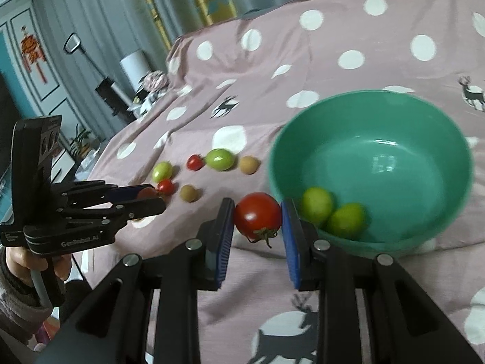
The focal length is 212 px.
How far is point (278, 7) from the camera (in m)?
0.555
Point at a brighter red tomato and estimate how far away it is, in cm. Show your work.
Position in the image: (257, 215)
Edges: (247, 238), (269, 194)
Apparent size = √((269 - 247)² + (238 - 194)²) = 49 px
Actual size ≈ 2.7 cm
Distance from the camera = focal length · actual size / apparent size = 212 · 2.7 / 49 = 11.7 cm
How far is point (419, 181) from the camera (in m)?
0.195
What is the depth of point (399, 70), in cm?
38.7
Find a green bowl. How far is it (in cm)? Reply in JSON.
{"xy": [372, 106], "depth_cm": 24.4}
